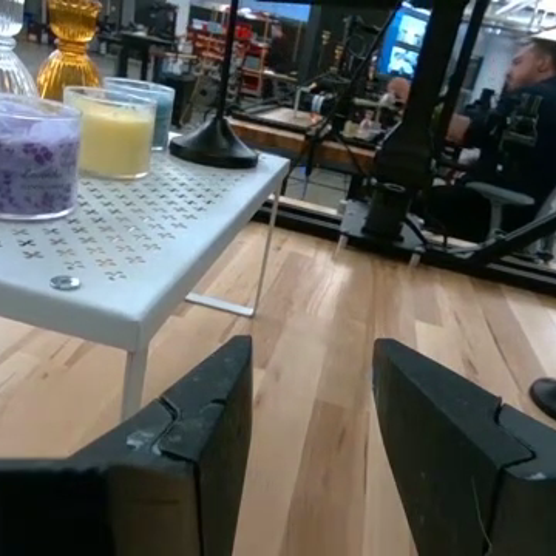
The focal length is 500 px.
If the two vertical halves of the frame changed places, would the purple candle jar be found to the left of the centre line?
no
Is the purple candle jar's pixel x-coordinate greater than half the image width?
no
